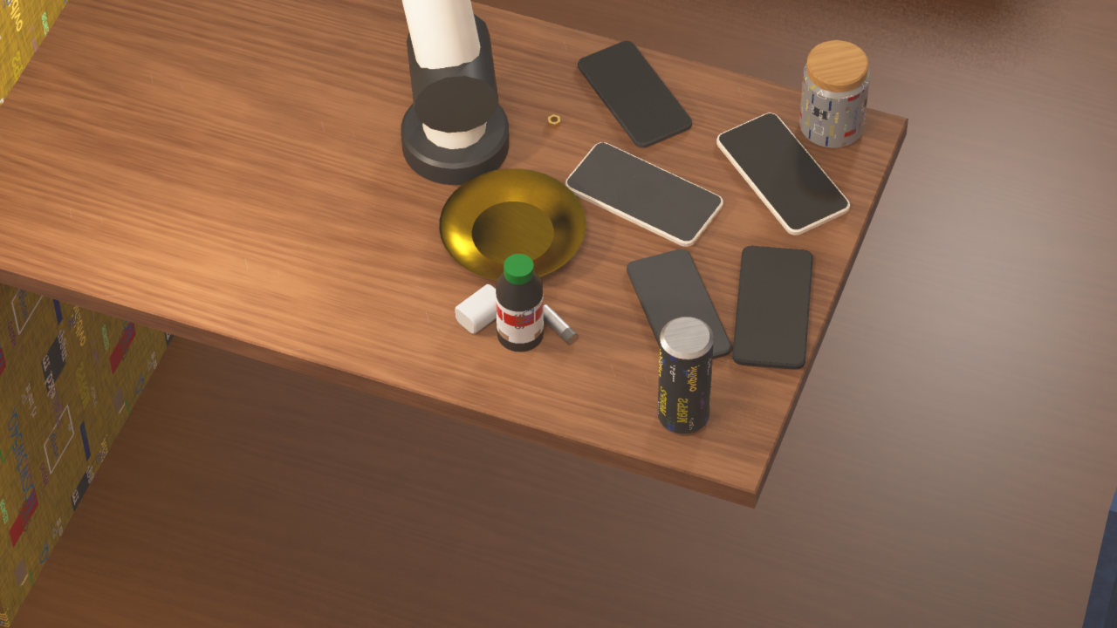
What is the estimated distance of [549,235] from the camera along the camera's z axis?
339.3 centimetres

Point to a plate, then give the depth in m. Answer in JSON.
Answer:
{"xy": [511, 221], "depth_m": 3.405}

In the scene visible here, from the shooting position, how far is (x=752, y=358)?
129.31 inches

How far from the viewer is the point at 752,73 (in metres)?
4.553

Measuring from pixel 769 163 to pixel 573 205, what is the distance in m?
0.222

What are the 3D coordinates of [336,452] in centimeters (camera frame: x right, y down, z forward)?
(-28.9, 18.0, 414.6)

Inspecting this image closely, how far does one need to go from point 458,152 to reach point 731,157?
0.973 ft

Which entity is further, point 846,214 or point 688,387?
point 846,214

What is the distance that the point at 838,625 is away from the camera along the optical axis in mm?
3978

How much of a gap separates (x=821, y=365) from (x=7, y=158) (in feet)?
4.065

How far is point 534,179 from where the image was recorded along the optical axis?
3.427 metres

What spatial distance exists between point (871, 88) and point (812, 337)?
128.4 centimetres

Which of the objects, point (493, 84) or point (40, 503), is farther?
point (40, 503)

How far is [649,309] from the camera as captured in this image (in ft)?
10.911

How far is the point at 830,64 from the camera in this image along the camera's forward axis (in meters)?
3.406

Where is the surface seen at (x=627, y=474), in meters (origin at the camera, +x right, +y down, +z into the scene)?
(0.089, 0.208, 4.122)

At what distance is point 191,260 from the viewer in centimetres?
338.0

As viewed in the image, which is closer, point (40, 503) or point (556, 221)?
point (556, 221)
